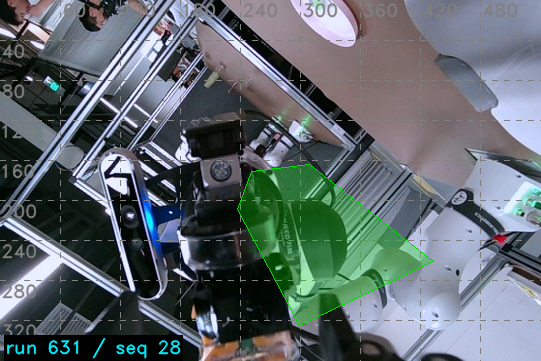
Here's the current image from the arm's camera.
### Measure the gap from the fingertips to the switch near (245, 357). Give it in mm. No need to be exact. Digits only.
97

